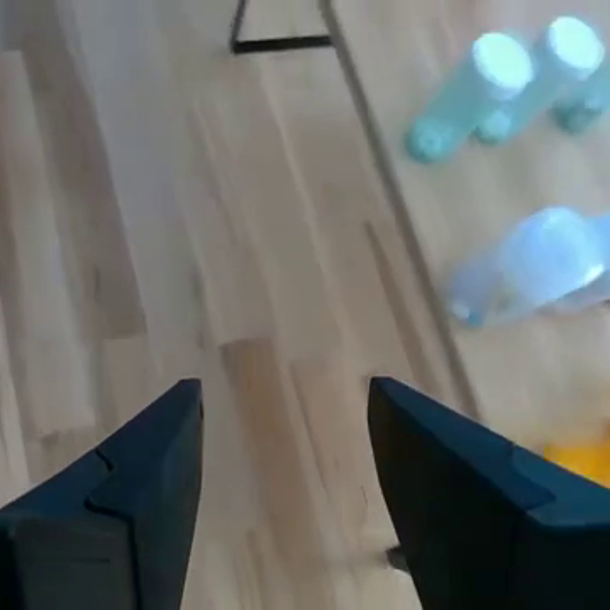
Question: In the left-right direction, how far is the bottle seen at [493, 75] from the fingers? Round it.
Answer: It's 9 centimeters to the right.

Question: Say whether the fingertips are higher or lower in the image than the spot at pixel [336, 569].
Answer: The fingertips are higher in the image.

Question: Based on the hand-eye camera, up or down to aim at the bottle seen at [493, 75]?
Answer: Up, in the camera frame.

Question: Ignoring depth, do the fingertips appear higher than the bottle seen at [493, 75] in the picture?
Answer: No.

